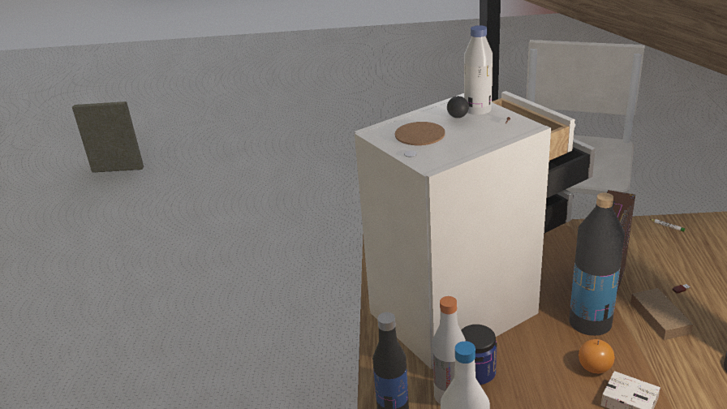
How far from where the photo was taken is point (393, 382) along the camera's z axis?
1.28 m

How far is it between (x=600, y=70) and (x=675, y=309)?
145.2cm

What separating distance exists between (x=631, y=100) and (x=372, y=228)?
5.553ft

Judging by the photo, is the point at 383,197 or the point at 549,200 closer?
the point at 383,197

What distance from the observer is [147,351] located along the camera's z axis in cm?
267.5

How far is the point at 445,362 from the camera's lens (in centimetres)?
130.0

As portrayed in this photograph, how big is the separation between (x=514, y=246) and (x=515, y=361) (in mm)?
236

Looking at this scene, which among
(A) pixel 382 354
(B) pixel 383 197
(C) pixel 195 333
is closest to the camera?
(A) pixel 382 354

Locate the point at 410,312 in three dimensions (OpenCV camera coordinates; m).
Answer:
(0.093, 0.215, 1.436)

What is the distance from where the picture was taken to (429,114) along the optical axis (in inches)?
56.15

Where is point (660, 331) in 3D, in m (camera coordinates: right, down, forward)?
(0.610, 0.260, 1.470)

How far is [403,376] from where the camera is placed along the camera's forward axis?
1.28 meters

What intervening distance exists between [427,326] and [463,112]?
421mm

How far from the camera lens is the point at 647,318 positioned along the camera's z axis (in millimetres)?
1514

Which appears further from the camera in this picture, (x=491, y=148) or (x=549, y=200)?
(x=549, y=200)

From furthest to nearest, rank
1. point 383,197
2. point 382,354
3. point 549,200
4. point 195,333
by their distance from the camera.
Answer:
point 195,333 → point 549,200 → point 383,197 → point 382,354

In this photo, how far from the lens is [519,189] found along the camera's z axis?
135.6 centimetres

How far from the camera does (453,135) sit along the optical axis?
1.34 metres

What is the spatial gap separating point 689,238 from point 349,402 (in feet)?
3.94

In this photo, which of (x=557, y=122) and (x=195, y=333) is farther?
(x=195, y=333)

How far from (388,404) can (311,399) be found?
116.5 cm

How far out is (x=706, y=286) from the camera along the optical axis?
159.9 centimetres

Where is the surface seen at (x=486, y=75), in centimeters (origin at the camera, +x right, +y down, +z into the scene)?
(23.4, -24.5, 136.8)
